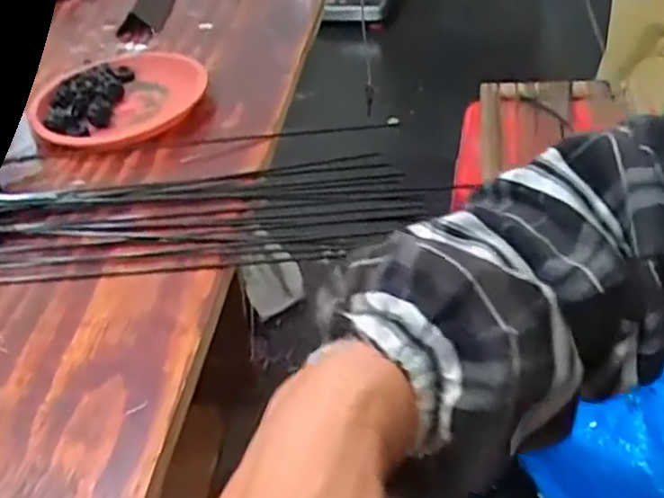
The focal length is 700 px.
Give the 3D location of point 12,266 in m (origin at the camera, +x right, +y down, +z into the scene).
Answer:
(-0.216, 0.012, 0.471)

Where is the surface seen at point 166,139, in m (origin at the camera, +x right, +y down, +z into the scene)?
(-0.136, -0.090, 0.571)

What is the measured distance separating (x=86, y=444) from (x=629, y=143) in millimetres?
300

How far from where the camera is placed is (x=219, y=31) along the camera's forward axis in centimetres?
75.1

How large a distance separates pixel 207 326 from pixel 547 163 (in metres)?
0.230

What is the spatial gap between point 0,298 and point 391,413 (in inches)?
13.11

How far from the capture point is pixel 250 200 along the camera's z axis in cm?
50.2

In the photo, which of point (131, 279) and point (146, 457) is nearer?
point (146, 457)

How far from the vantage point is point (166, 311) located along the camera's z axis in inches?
16.67

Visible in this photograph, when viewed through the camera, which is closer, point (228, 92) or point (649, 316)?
point (649, 316)

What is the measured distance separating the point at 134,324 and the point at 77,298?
51mm

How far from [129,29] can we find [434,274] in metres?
0.633

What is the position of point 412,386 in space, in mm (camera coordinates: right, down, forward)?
(26, 45, 226)

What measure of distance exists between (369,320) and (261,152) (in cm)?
33.6

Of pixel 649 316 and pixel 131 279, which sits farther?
pixel 131 279

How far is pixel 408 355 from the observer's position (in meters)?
0.227

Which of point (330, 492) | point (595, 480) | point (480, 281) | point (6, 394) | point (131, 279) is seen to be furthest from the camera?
point (595, 480)

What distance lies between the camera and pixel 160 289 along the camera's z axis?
438 mm

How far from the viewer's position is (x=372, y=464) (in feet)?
0.680

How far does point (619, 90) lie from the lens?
1.037 m

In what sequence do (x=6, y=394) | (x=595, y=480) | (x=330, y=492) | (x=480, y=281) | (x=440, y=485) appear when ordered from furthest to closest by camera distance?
(x=595, y=480), (x=6, y=394), (x=440, y=485), (x=480, y=281), (x=330, y=492)

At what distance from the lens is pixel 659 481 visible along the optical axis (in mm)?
737

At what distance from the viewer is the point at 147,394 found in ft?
1.253
